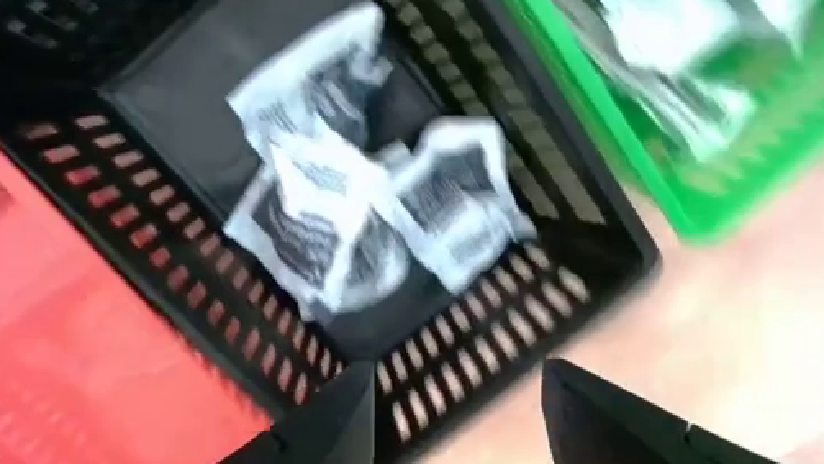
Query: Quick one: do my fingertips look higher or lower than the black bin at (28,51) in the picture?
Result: In the picture, the fingertips appear lower than the black bin at (28,51).
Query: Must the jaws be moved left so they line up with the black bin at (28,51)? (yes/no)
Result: yes
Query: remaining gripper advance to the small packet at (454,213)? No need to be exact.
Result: 8 cm in the pointing direction.
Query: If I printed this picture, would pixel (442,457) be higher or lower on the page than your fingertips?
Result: Pixel (442,457) is lower in the picture.
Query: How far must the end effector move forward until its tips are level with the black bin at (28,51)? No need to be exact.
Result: Approx. 4 cm.
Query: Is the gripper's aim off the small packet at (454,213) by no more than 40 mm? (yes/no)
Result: yes
